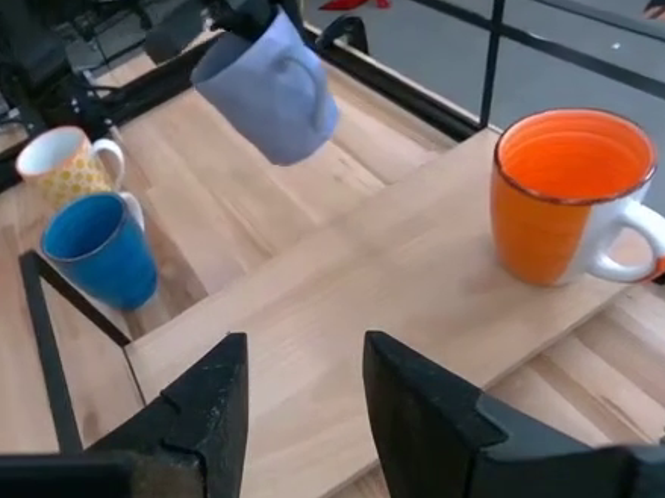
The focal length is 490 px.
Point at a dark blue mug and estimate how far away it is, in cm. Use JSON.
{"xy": [94, 262], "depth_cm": 43.7}
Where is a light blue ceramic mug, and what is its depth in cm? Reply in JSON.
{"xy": [259, 79], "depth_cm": 34.9}
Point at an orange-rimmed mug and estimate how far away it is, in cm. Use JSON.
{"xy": [576, 155], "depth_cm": 33.5}
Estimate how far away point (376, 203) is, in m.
0.457
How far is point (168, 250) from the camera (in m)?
0.554
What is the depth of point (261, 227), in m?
0.538
